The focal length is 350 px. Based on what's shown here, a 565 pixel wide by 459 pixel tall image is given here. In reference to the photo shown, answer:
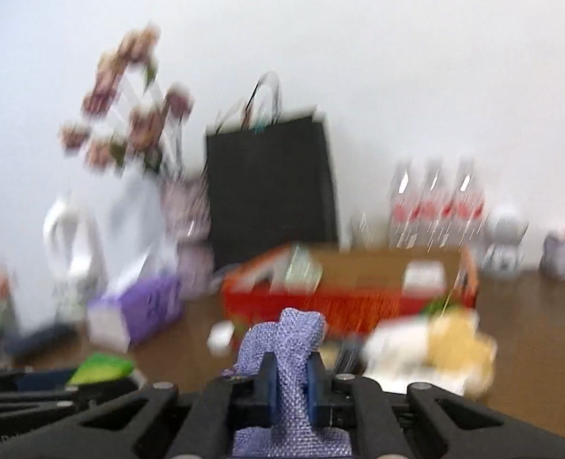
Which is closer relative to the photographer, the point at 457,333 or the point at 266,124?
the point at 457,333

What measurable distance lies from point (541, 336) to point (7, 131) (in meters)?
1.89

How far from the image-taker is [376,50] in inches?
25.38

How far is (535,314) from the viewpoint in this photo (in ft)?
1.28

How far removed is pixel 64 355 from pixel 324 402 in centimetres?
50.2

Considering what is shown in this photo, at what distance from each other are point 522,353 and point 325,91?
1.987 ft

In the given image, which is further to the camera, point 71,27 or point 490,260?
point 71,27

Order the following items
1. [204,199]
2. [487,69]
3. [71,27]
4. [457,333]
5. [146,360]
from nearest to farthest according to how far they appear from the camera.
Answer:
[457,333]
[146,360]
[487,69]
[204,199]
[71,27]

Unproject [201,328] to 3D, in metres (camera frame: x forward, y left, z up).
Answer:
(0.493, 0.120, -0.144)

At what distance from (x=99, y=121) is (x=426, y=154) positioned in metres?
0.91

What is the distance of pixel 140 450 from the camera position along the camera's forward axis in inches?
2.20

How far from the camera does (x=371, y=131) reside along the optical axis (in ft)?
2.23

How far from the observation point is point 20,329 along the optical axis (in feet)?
4.64

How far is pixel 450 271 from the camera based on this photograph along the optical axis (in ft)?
1.69

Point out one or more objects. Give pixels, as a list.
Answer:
- lavender mesh pouch [284,348]

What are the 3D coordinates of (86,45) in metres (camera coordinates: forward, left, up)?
(0.935, 0.652, 0.644)

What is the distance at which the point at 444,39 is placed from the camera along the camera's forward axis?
0.59 m

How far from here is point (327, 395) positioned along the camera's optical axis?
91 millimetres
